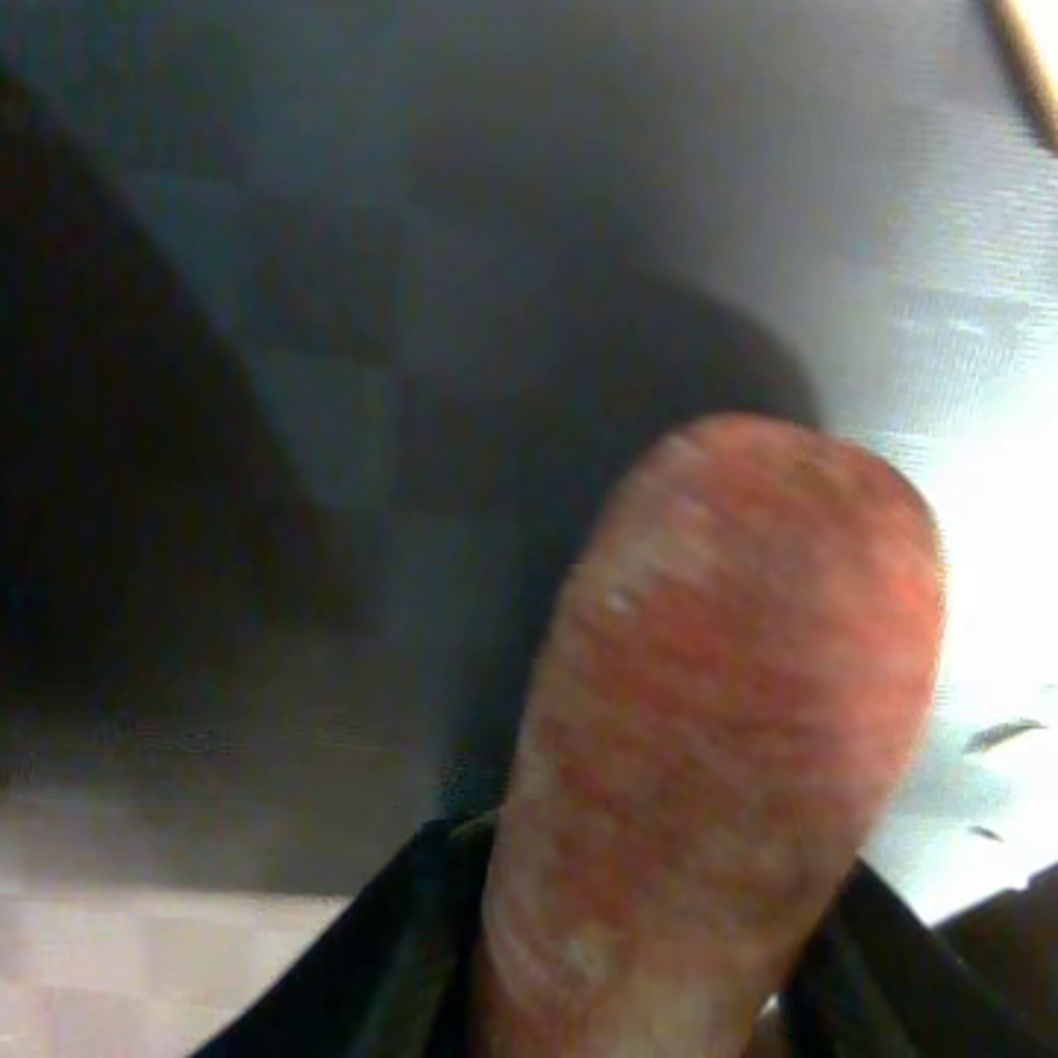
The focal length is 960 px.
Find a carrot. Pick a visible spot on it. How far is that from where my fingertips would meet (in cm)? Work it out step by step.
Where the fingertips would meet: at (602, 869), depth ≈ 9.5 cm
Carrot: at (739, 659), depth ≈ 6.3 cm
Forward = object depth - fingertip depth = 6.3 - 9.5 = -3.2 cm
Right of the fingertips ≈ 0.9 cm
Down from the fingertips ≈ -2.5 cm
Distance = √(forward² + right² + down²) = √((-3.2)² + 0.9² + (-2.5)²) = 4.2 cm
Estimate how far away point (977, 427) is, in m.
0.079
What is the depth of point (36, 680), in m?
0.090
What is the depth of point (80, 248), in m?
0.075
